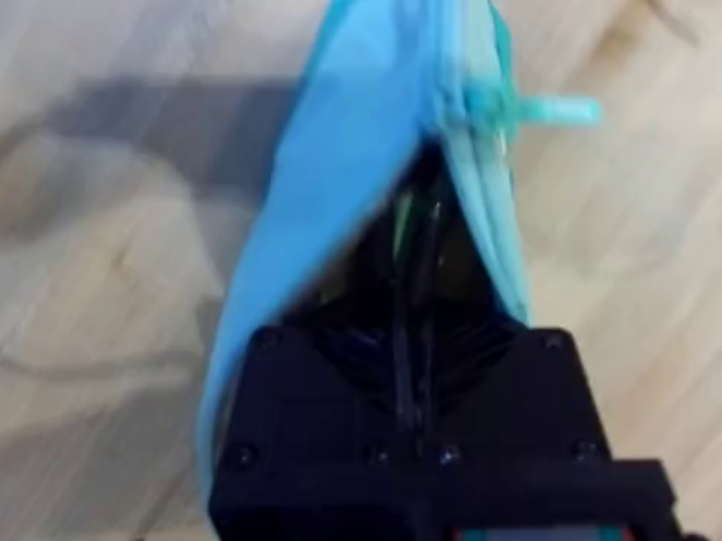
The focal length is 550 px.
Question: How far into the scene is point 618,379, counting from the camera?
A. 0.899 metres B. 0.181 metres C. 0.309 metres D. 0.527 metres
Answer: C

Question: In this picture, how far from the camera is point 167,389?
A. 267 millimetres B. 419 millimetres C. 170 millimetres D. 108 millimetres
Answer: A

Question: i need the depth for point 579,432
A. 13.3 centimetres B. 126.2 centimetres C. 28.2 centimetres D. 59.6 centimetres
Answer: A

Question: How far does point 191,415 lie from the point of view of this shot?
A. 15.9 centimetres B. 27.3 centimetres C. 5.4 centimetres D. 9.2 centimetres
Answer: B

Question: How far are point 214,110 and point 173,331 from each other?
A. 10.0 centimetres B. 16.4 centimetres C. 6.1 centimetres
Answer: A

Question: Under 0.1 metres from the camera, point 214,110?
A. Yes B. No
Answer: B

